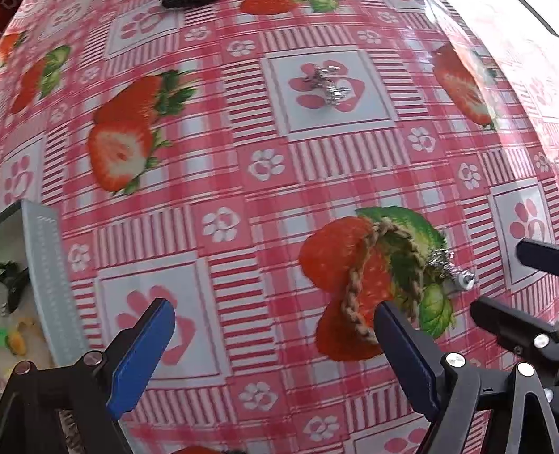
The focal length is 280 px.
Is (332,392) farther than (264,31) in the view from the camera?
No

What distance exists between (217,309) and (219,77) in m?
0.14

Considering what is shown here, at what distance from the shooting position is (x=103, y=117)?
0.509ft

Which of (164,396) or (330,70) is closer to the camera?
(164,396)

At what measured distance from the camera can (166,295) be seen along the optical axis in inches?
5.35

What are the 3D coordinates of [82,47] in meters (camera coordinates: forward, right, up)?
(0.171, -0.187, 0.173)

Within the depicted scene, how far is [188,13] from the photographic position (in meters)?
0.17

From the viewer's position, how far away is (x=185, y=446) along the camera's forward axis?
0.394 ft

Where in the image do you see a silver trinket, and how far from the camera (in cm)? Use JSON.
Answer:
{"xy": [327, 83], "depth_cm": 15.6}

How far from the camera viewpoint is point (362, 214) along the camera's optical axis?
143mm

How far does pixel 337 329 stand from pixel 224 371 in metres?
0.06

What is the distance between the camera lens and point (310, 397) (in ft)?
0.41

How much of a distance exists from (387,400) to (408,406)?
1.7 cm

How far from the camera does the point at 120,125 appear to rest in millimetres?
154

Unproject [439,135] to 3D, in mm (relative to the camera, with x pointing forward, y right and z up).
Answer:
(151, 105, 59)

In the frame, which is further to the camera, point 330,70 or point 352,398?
point 330,70

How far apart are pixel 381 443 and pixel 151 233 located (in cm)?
18.6

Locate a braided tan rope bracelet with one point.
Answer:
(363,278)

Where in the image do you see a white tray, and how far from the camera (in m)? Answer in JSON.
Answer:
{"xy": [46, 260], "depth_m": 0.119}

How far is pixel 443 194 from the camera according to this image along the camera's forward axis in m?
0.14
